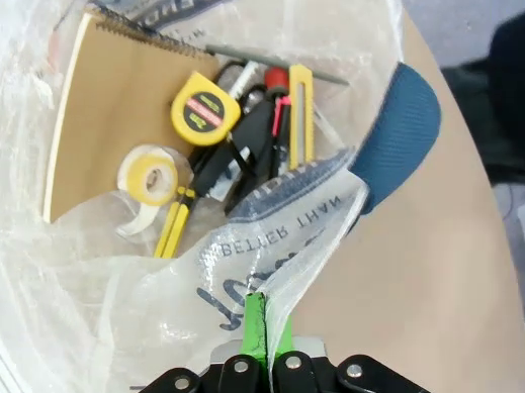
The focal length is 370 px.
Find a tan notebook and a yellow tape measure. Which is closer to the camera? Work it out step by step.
Tan notebook: at (126, 72), depth ≈ 25.0 cm
Yellow tape measure: at (204, 112), depth ≈ 32.6 cm
Depths: 25.0 < 32.6
Closer: tan notebook
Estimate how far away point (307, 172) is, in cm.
21.7
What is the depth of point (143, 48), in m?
0.26
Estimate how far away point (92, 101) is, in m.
0.23
